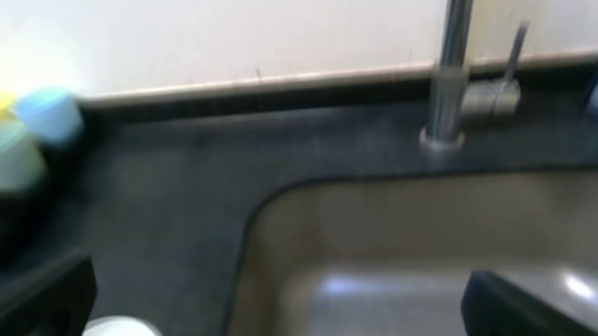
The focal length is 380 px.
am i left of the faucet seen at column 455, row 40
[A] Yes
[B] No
A

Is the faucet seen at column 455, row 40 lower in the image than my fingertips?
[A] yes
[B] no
B

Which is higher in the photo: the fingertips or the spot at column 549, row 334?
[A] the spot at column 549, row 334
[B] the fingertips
B

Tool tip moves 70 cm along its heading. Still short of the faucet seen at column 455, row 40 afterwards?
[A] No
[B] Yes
A

